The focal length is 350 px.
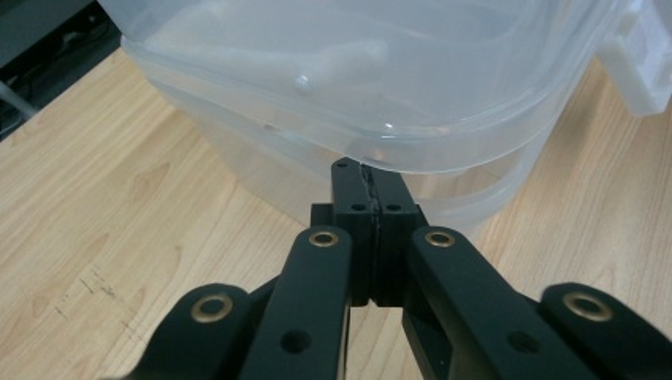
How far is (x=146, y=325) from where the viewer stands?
0.205m

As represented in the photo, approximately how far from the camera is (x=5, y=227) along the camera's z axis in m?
0.265

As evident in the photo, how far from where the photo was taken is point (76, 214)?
25.9cm

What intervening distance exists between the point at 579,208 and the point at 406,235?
16.9cm

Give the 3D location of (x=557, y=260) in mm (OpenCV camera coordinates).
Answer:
(121, 38, 186)

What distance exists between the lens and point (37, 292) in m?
0.229

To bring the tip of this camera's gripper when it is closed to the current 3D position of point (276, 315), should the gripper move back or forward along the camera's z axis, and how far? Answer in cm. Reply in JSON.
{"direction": "back", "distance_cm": 5.6}

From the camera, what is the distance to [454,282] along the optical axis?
0.062m

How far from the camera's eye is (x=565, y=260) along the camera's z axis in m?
0.186

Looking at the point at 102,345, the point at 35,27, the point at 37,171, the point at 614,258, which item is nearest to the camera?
the point at 614,258

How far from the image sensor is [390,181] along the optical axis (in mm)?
103

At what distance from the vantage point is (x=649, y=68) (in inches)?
6.77

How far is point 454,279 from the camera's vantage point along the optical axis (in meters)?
0.063

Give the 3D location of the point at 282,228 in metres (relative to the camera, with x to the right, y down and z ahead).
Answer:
(-0.035, 0.025, 0.224)

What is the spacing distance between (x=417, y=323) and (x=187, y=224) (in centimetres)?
20.1

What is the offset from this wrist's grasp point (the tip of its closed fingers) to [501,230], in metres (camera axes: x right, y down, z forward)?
(0.087, 0.021, 0.088)

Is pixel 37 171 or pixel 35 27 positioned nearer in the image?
pixel 37 171

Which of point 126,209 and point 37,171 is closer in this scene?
point 126,209

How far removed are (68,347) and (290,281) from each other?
0.730 feet

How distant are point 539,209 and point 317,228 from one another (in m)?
0.174

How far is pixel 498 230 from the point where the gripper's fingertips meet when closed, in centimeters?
12.4

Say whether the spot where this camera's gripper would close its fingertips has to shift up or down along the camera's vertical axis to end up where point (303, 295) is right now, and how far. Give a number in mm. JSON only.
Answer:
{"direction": "down", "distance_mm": 16}

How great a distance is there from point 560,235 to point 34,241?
0.356 metres

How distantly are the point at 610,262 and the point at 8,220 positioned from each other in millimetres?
412

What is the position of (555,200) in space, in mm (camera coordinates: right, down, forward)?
(131, 6, 204)

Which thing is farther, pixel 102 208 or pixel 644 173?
pixel 102 208

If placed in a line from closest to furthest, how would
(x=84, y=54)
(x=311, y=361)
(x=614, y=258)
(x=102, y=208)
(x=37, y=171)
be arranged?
(x=311, y=361)
(x=614, y=258)
(x=102, y=208)
(x=37, y=171)
(x=84, y=54)
